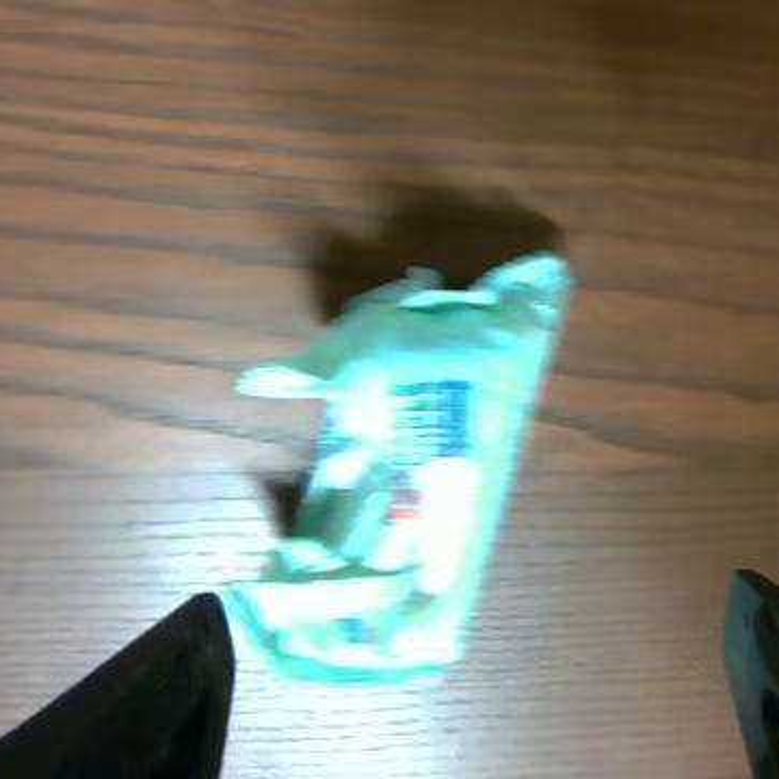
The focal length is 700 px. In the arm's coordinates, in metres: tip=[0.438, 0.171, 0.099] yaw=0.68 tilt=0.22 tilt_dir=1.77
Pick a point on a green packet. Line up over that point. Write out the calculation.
Green packet: at (425, 366)
Where the gripper would land: (429, 477)
Offset right in the picture ≈ -0.001 m
Offset up in the picture ≈ 0.024 m
Picture right, in the arm's axes = (cos(yaw), sin(yaw)) = (cos(0.68), sin(0.68)) = (0.778, 0.629)
Picture up, in the arm's axes = (-sin(yaw), cos(yaw)) = (-0.629, 0.778)
Move = offset right * picture right + offset up * picture up = -0.001 * (0.778, 0.629) + 0.024 * (-0.629, 0.778) = (-0.016, 0.018) m
Goal = tip + move = (0.438, 0.171) + (-0.016, 0.018) = (0.422, 0.189) m
Distance to move = sqrt((-0.016)^2 + 0.018^2) = 0.024 m
Already lined up (within 0.02 m)? 0.024 >= 0.02, so no
